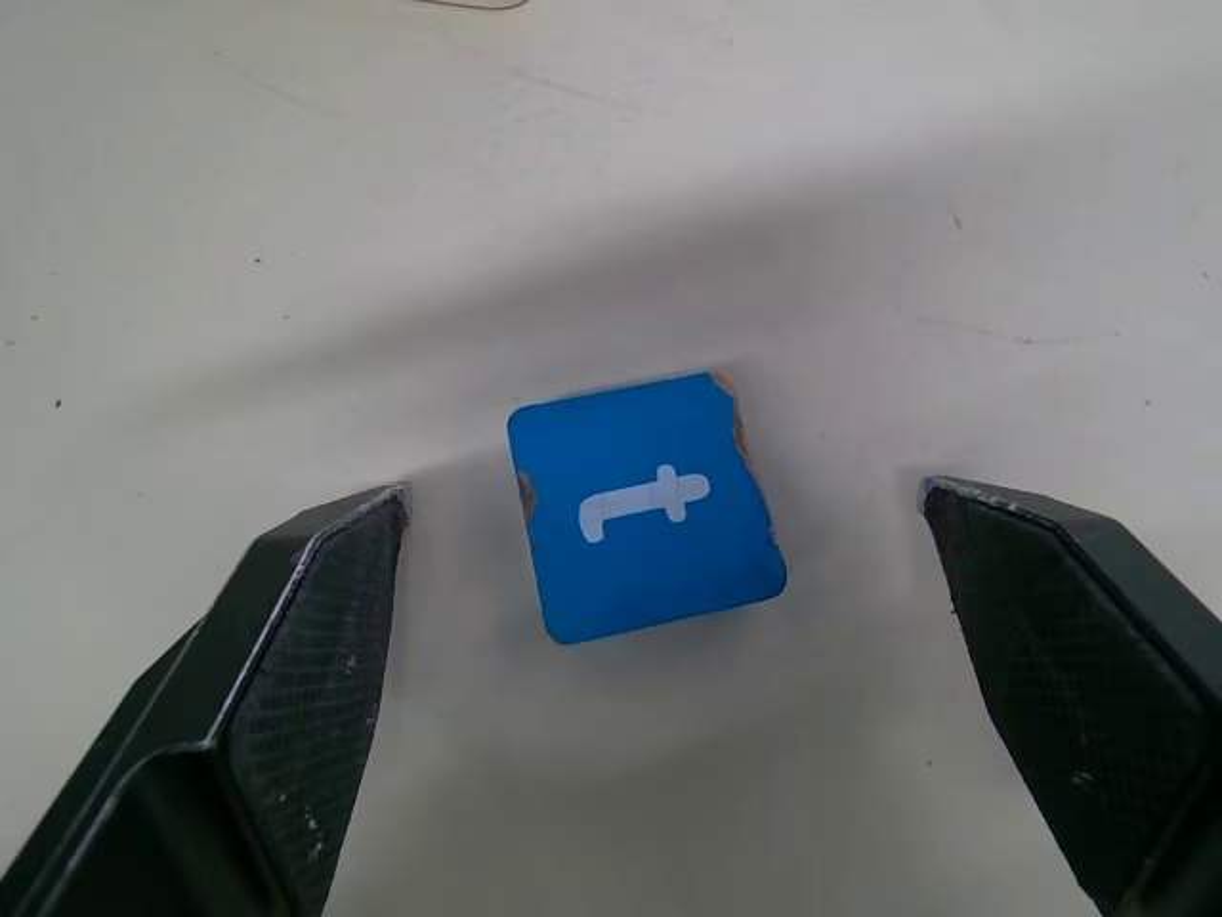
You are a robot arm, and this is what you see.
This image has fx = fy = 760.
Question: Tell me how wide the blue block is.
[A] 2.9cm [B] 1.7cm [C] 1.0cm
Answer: A

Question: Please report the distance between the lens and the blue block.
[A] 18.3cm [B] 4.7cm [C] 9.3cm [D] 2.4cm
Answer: C

